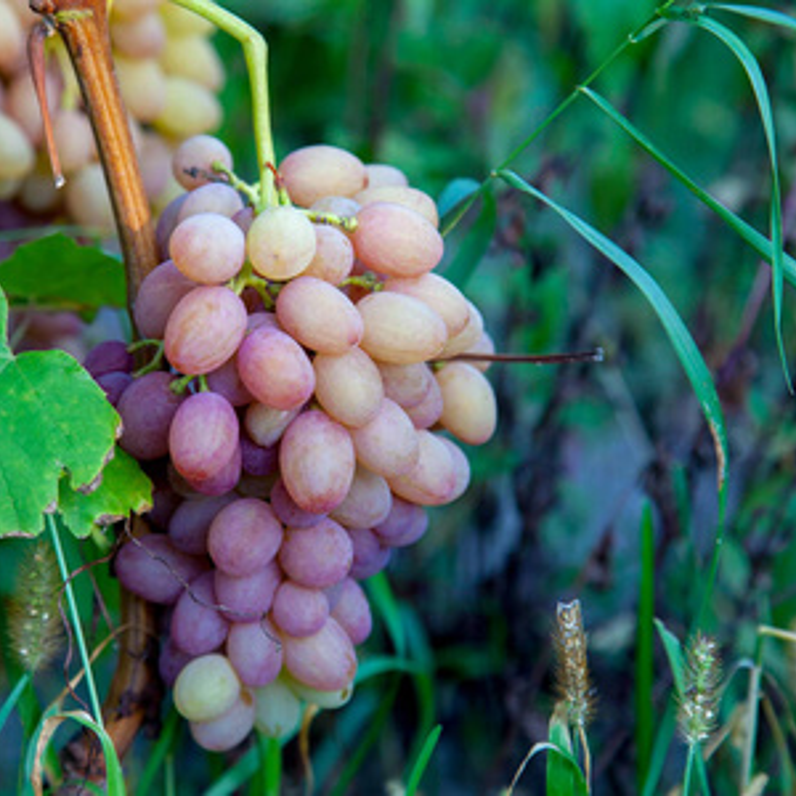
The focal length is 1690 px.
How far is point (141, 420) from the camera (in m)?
0.413
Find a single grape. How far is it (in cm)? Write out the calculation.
Location: (317, 460)
Edge pixels: (311, 409), (322, 510)
Size in pixels = √((322 − 311)² + (510 − 409)²) = 102 px
Physical size ≈ 2.4 cm
Depth = focal length × physical size / size in pixels = 1690 × 2.4 / 102 = 39.8 cm
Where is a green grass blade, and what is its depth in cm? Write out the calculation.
Location: (773, 165)
Edge pixels: (730, 30), (789, 388)
Size in pixels = √((789 − 730)² + (388 − 30)²) = 363 px
Physical size ≈ 9.2 cm
Depth = focal length × physical size / size in pixels = 1690 × 9.2 / 363 = 42.8 cm
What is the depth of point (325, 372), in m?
0.409
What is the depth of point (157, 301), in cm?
41.7
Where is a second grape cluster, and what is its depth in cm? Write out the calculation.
Location: (287, 423)
Edge pixels: (240, 741), (330, 147)
Size in pixels = √((330 − 240)² + (741 − 147)²) = 601 px
Physical size ≈ 14.9 cm
Depth = focal length × physical size / size in pixels = 1690 × 14.9 / 601 = 41.9 cm
